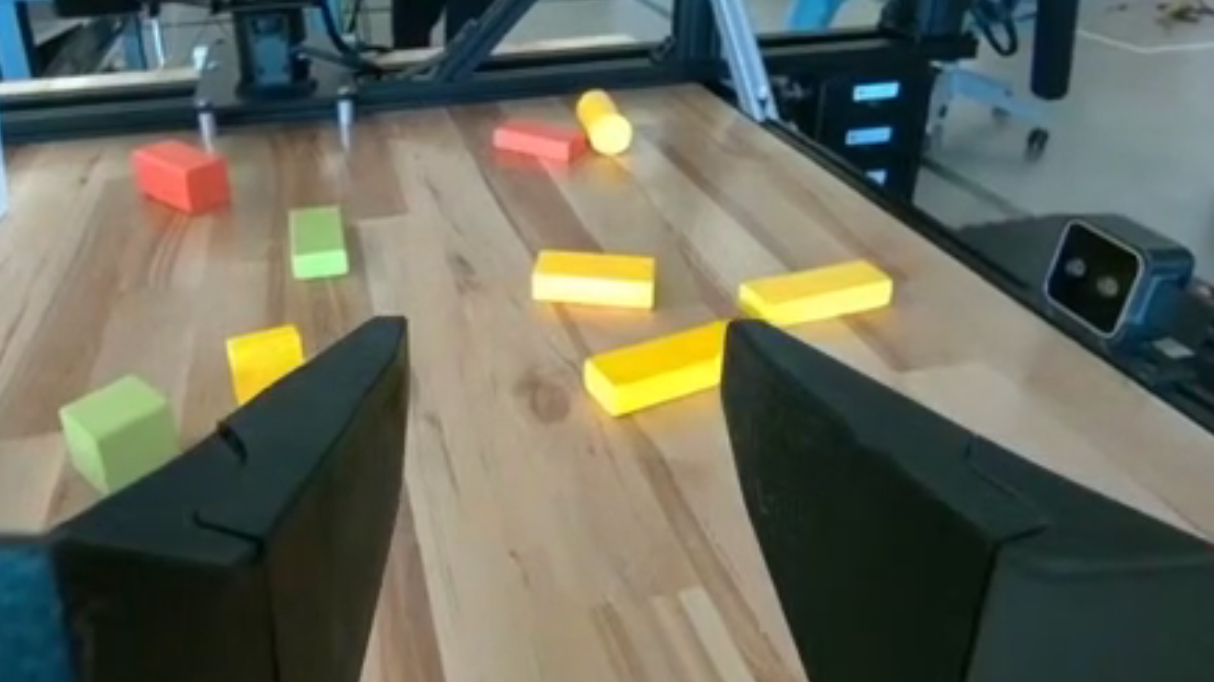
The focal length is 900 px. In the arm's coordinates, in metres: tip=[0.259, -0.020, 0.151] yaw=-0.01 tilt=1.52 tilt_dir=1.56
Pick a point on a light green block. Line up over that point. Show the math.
Light green block: at (120, 433)
Going straight down, the gripper lands: below the picture
Gap right in the picture ≈ -0.156 m
Gap up in the picture ≈ 0.179 m
Picture right, in the arm's axes = (cos(yaw), sin(yaw)) = (cos(-0.01), sin(-0.01)) = (1.000, -0.010)
Picture up, in the arm's axes = (-sin(yaw), cos(yaw)) = (0.010, 1.000)
Move = gap right · picture right + gap up · picture up = -0.156 · (1.000, -0.010) + 0.179 · (0.010, 1.000) = (-0.154, 0.181) m
Goal = tip + move = (0.259, -0.020) + (-0.154, 0.181) = (0.105, 0.161) m
Distance to move = √((-0.154)² + 0.181²) = 0.238 m
Lined up before moving (within 0.02 m)? 0.238 ≥ 0.02, so no
